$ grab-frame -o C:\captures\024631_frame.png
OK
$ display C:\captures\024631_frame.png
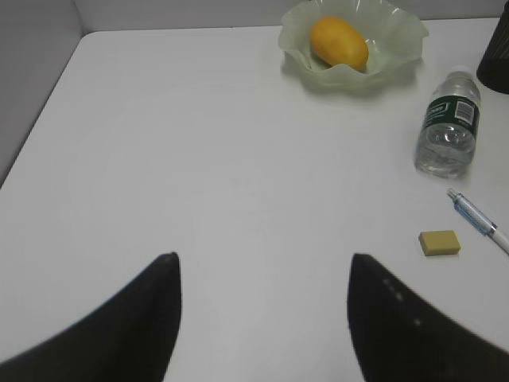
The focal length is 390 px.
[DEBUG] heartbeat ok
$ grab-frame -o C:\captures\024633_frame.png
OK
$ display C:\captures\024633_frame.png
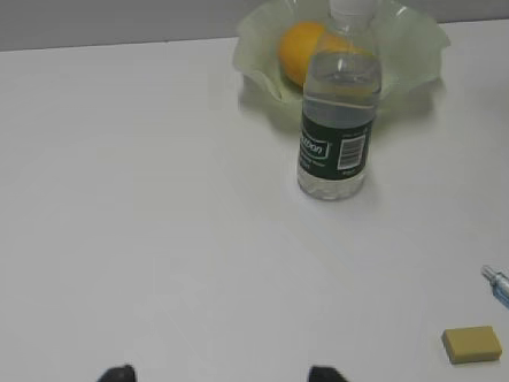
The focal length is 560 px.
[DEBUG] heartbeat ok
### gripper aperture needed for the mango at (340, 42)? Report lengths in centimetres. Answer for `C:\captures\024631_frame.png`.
6.1 centimetres

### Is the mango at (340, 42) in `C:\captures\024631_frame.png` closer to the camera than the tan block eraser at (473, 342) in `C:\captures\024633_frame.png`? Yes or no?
No

